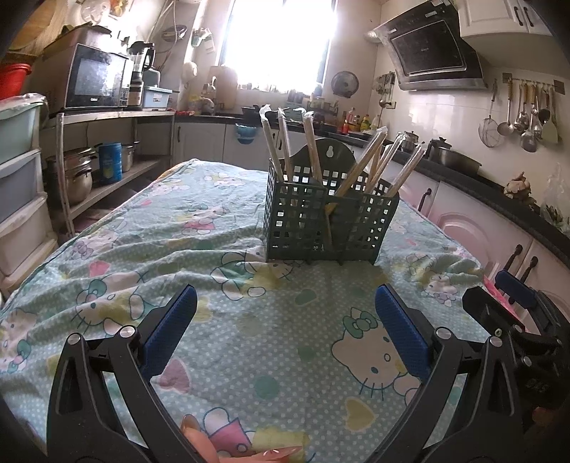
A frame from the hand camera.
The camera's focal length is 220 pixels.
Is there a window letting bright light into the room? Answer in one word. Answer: Yes
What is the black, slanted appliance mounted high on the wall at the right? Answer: It is a kitchen range hood.
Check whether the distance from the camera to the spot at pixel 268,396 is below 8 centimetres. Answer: No
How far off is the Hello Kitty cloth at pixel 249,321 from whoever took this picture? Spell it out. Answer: Nineteen centimetres
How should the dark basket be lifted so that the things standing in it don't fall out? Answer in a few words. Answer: Keep it upright and level.
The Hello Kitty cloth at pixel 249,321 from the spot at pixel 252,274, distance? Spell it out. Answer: Seven centimetres
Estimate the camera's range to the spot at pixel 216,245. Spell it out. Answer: Twenty-nine centimetres
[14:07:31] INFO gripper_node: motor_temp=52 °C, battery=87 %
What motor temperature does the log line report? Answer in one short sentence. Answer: The log reports a motor temperature of 52 °C.
